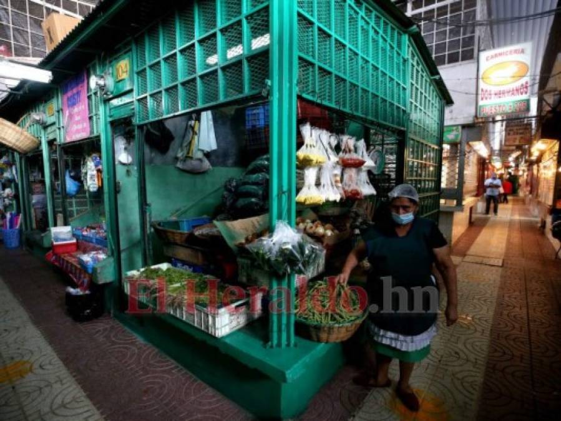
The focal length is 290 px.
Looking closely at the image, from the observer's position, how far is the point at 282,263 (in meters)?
2.36

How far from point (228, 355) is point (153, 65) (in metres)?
3.40

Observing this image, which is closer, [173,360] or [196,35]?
[196,35]

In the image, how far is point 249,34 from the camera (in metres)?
2.55

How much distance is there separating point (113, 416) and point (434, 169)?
690cm

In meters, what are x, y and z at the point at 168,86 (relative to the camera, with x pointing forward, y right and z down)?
(3.32, -1.27, -1.40)

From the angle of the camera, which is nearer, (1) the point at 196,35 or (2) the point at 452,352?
(1) the point at 196,35

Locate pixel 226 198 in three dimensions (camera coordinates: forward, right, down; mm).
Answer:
(5301, -966, -225)

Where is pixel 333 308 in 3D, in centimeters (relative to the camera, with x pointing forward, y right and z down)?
(299, 54, 100)

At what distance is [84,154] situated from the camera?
20.9 feet

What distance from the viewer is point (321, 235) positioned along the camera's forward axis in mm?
3557

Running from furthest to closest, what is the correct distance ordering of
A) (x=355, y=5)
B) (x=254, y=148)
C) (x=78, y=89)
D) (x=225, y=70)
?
1. (x=254, y=148)
2. (x=78, y=89)
3. (x=355, y=5)
4. (x=225, y=70)

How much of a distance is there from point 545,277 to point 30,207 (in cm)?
1355

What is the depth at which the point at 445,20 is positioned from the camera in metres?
12.1

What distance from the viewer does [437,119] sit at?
6.70 metres

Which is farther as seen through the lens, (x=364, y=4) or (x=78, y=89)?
(x=78, y=89)

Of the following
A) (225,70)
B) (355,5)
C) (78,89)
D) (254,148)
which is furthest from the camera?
(254,148)

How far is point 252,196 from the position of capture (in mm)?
4633

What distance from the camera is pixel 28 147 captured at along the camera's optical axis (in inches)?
234

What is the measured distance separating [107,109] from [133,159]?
1079mm

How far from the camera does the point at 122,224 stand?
16.6 ft

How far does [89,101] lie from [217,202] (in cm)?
288

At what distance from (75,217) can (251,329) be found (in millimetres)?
5846
